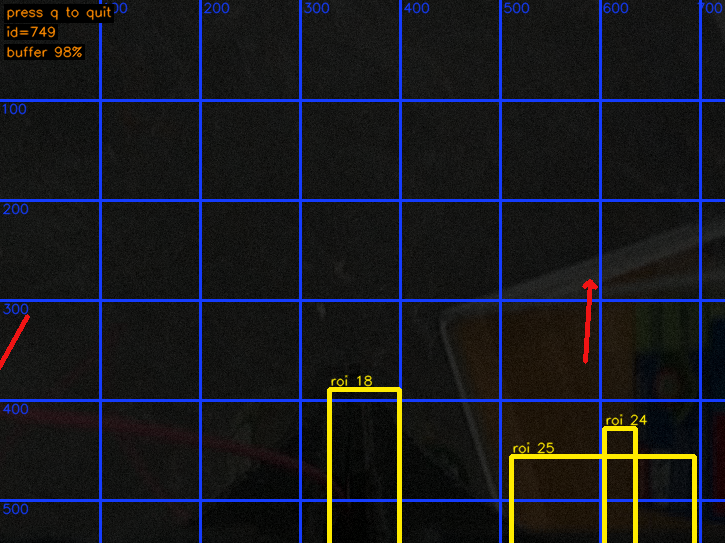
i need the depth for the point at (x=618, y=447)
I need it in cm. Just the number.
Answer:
45.6
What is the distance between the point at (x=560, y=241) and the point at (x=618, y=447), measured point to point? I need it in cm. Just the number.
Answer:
12.5
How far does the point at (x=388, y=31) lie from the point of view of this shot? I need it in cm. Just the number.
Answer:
44.9
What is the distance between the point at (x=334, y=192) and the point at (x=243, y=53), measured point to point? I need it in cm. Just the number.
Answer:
8.6
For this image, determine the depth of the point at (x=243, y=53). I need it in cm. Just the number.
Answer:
41.4
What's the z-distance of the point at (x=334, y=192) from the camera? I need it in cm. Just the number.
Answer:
42.2
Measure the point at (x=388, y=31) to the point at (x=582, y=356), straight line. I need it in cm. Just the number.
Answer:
21.6
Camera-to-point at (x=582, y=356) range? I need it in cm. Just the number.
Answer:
45.4
